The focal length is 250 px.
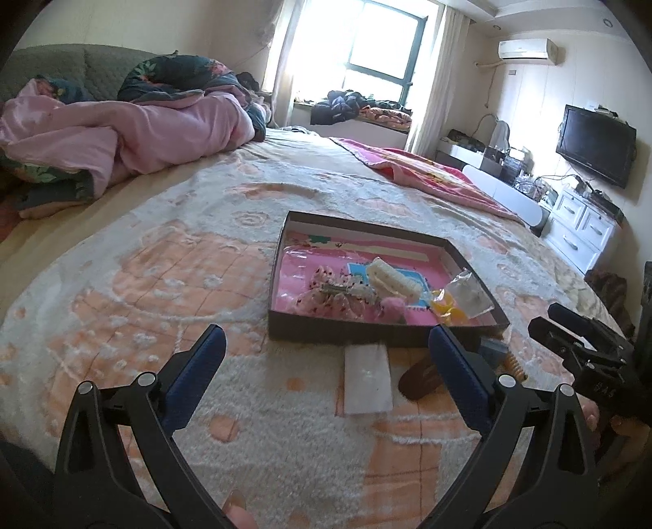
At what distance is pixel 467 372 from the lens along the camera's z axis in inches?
2.82

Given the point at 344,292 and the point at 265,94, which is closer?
the point at 344,292

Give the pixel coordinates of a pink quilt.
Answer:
(122, 134)

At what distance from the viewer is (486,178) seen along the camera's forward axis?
6.194ft

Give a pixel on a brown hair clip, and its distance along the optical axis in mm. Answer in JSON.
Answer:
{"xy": [419, 378], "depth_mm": 201}

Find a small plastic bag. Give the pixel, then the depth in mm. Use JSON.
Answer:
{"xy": [468, 294], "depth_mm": 294}

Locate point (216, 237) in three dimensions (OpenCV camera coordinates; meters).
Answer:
(-0.166, -0.033, 0.362)

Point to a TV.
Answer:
(597, 145)

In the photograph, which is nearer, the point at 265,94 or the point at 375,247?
the point at 375,247

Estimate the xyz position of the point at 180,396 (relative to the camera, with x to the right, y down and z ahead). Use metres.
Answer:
(-0.048, 0.045, 0.064)

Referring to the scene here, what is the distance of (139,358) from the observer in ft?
0.547

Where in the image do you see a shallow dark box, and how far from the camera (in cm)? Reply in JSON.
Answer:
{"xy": [321, 327], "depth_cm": 22.1}

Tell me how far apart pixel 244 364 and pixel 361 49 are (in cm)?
372.2

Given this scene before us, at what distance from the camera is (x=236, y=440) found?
0.452 feet

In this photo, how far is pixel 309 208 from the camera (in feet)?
1.710

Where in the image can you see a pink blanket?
[431, 174]

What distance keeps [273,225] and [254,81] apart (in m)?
2.545

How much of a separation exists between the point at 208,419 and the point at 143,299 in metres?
0.158

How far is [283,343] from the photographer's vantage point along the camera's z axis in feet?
0.747

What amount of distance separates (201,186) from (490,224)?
0.902 metres

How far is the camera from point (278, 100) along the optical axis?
2.172 metres

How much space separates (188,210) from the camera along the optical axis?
1.346 feet
